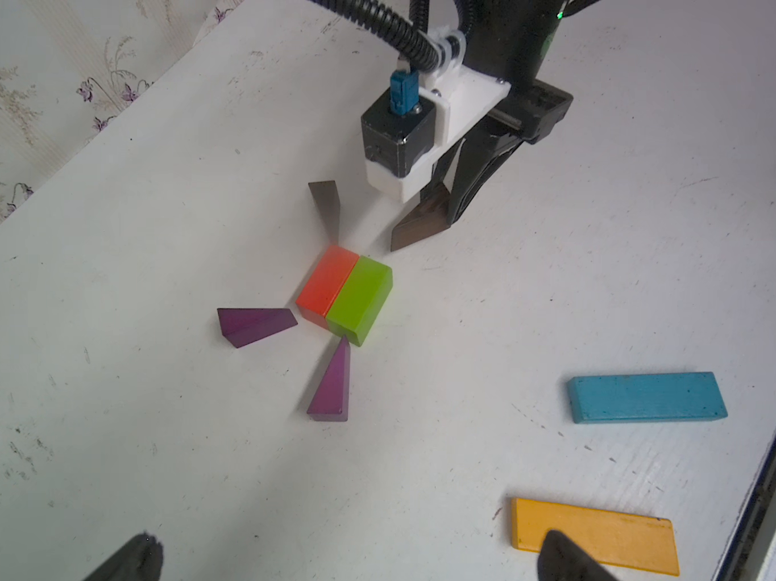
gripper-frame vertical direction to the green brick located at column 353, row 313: down
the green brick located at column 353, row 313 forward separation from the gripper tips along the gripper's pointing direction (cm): 21.3
